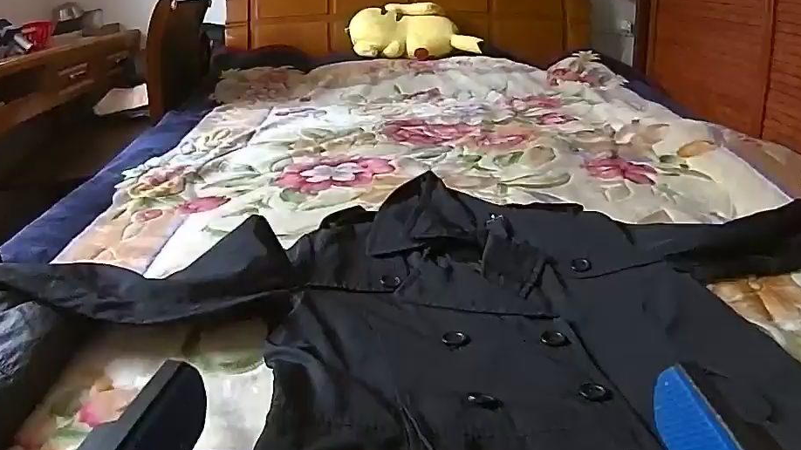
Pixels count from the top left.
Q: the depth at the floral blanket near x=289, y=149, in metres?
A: 1.027
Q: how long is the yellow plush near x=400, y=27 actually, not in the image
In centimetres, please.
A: 36.3
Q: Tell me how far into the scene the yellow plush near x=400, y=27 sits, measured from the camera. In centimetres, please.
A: 174.3
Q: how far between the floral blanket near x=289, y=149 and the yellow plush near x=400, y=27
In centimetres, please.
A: 89.7
